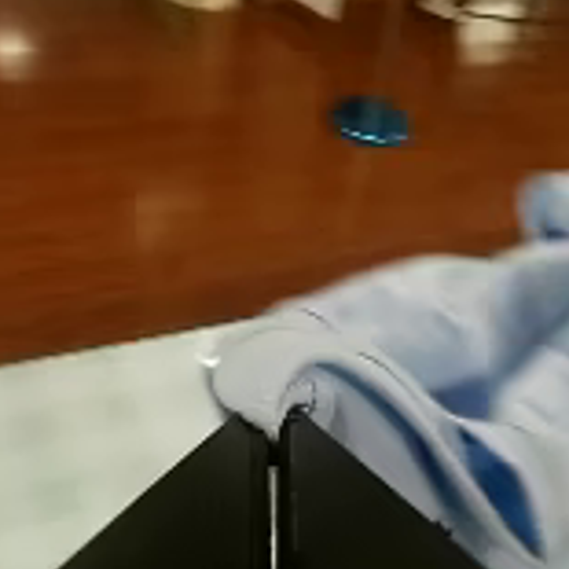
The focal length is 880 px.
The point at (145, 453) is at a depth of 0.805 m.
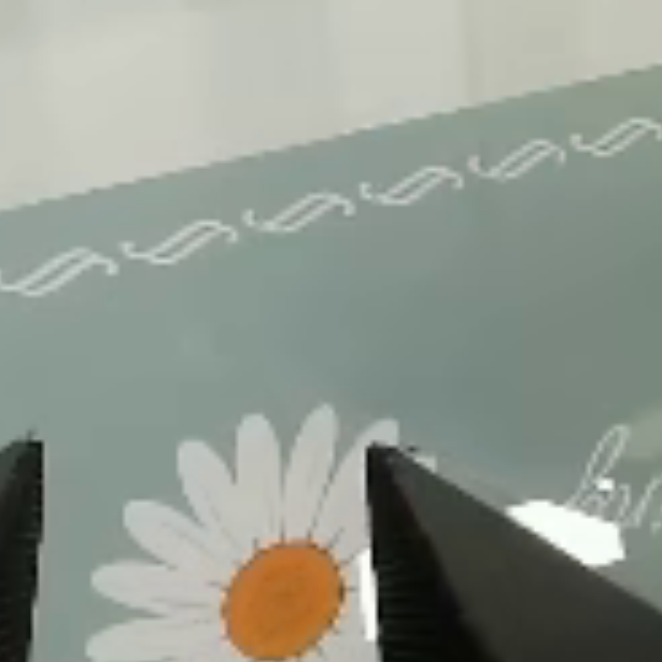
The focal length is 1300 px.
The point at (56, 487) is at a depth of 0.333 m.
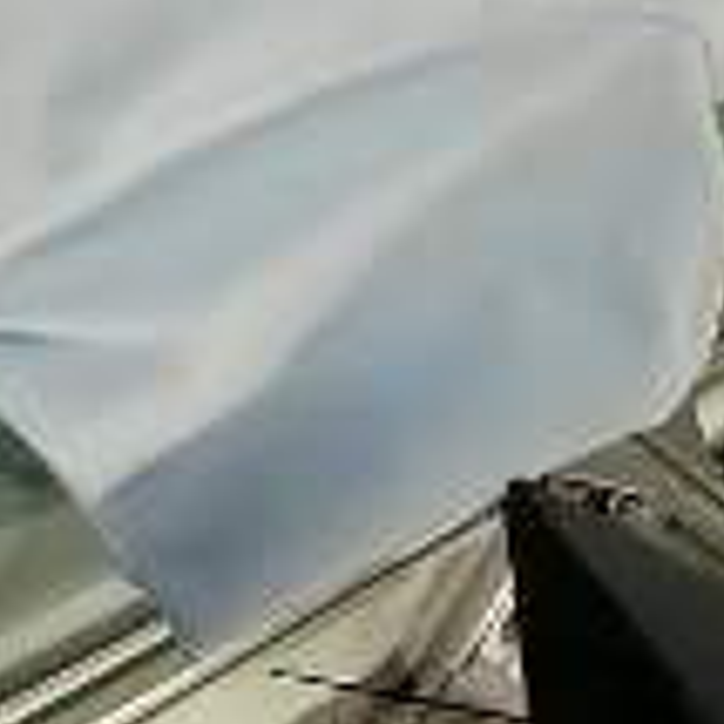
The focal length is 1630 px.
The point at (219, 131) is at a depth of 0.242 m.
